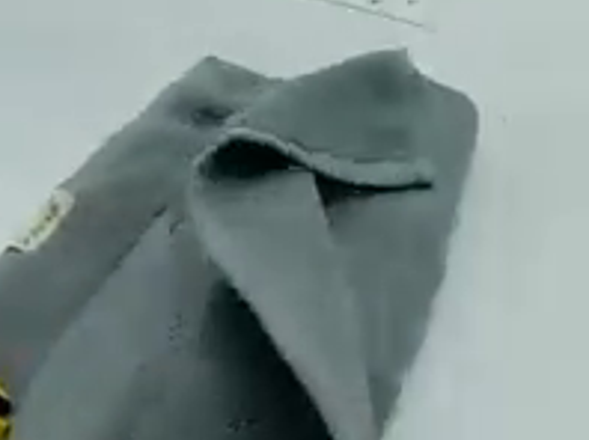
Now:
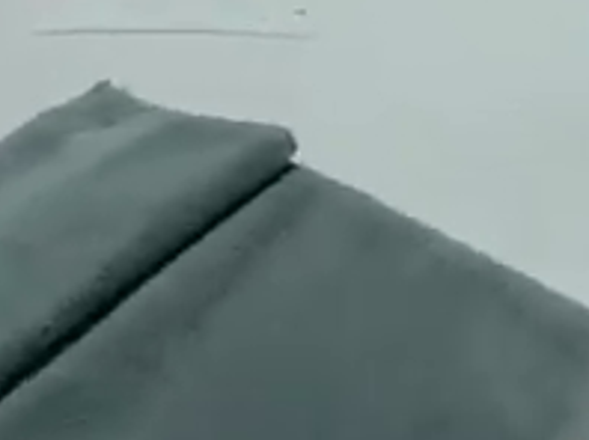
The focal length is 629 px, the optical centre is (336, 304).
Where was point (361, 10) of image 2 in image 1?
[464, 9]
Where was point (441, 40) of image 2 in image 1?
[536, 53]
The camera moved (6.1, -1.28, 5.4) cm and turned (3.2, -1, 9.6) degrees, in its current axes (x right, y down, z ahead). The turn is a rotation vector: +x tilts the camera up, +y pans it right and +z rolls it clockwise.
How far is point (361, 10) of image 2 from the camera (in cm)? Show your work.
Match in image 1: (464, 9)
Lens distortion: too large to triangulate
Depth by eye ≈ 47.9 cm
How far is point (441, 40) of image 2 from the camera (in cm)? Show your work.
Match in image 1: (536, 53)
Lens distortion: too large to triangulate
Depth by eye ≈ 42.3 cm
